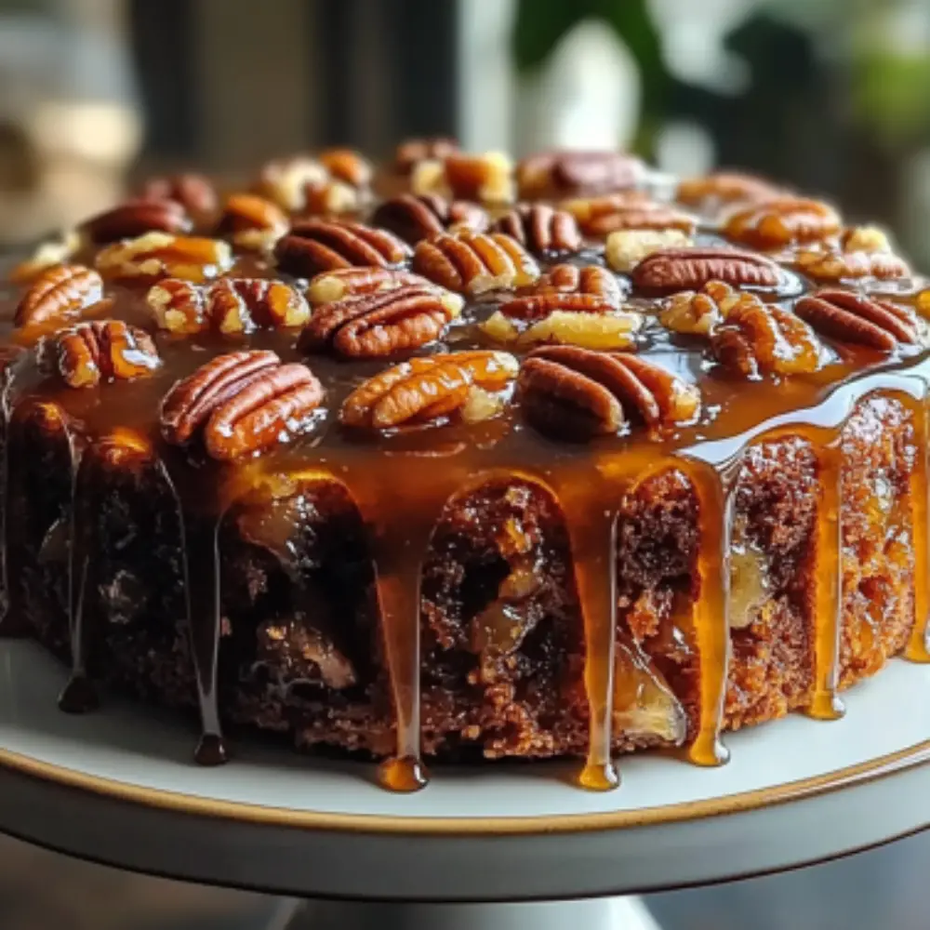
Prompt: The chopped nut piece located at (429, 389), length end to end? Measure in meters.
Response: 0.031 m

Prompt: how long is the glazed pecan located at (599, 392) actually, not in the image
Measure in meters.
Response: 0.030 m

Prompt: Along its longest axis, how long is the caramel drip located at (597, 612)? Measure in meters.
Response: 0.051 m

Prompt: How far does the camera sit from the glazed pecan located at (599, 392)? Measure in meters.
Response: 0.337 m

